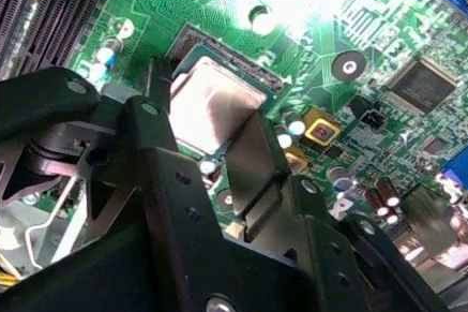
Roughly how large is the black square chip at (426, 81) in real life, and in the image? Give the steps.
Real size ≈ 1.6 cm
Edges: (406, 102), (438, 70)
Apparent size = √((438 − 406)² + (102 − 70)²) = 45 px
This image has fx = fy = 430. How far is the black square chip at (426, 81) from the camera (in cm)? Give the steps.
Distance from the camera = focal length × real size / apparent size = 430 × 1.6 / 45 = 15.3 cm
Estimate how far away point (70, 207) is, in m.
0.177
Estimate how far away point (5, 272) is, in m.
0.200
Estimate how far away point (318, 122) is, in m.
0.157
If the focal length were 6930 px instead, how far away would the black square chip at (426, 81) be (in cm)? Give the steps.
Distance from the camera = focal length × real size / apparent size = 6930 × 1.6 / 45 = 246.4 cm
